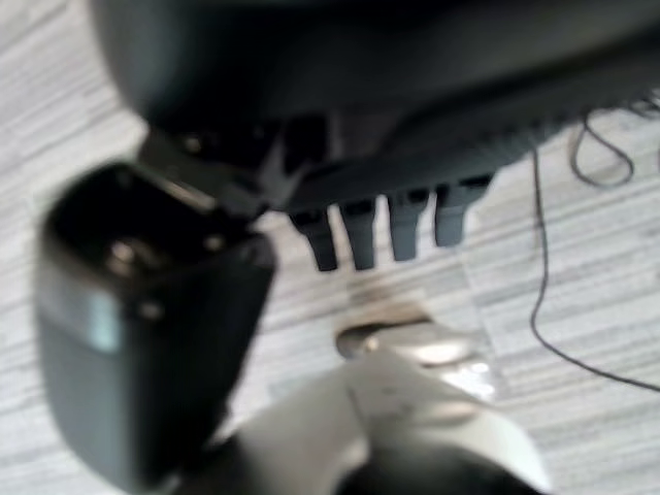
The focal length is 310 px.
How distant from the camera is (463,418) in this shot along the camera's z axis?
0.346 feet

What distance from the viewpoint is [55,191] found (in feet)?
2.187

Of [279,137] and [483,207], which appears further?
[483,207]

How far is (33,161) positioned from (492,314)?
1.006 m

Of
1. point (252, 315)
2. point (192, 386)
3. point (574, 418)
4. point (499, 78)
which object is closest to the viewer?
point (499, 78)

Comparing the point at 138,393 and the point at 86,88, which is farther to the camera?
the point at 86,88

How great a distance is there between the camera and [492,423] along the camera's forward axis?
109mm

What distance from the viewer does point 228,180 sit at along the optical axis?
6.0 centimetres

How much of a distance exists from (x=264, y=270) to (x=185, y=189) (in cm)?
2.4

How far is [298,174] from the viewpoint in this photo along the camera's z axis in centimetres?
7.0

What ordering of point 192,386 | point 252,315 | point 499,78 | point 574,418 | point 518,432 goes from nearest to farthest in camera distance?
point 499,78 < point 252,315 < point 192,386 < point 518,432 < point 574,418

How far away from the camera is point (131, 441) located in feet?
0.308

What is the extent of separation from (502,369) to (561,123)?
614mm

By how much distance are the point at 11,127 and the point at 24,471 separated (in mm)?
789

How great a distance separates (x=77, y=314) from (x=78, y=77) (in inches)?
33.79

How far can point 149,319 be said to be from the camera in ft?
0.262

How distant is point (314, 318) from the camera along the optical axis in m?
0.604

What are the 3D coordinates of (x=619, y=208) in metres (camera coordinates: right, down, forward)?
(0.513, -0.086, 0.548)

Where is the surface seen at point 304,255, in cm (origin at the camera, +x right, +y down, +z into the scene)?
(-4.8, -0.5, 60.7)

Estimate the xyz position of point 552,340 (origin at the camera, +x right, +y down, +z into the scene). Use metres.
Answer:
(0.406, 0.152, 0.568)

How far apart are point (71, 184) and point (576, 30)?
112mm

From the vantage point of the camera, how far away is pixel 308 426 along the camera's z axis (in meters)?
0.107

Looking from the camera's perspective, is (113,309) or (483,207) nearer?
(113,309)
